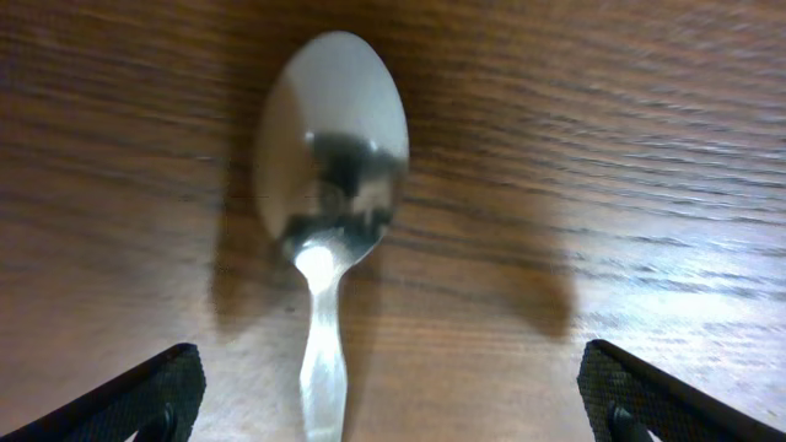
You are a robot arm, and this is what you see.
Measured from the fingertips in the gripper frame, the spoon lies one centimetre to the left, five centimetres up and zero centimetres back.
